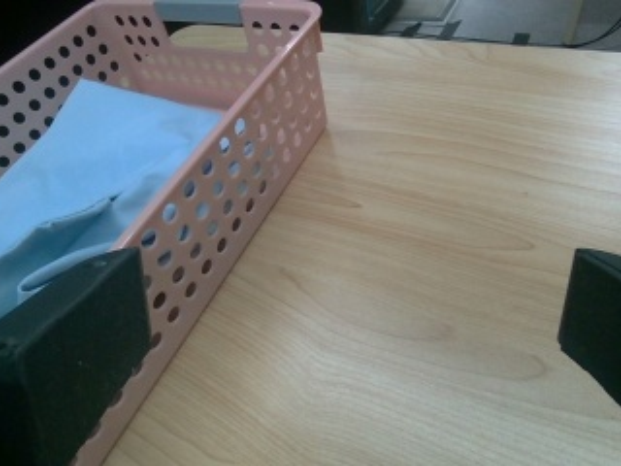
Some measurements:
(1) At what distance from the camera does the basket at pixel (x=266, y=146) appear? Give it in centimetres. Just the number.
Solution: 24.2
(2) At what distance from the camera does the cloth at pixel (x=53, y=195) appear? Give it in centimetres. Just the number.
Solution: 25.4
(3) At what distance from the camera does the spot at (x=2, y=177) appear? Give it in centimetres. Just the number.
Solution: 28.1
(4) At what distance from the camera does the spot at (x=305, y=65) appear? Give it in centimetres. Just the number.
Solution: 25.2
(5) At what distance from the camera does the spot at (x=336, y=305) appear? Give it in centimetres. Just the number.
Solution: 21.9
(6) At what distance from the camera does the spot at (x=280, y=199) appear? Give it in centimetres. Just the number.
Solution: 27.4
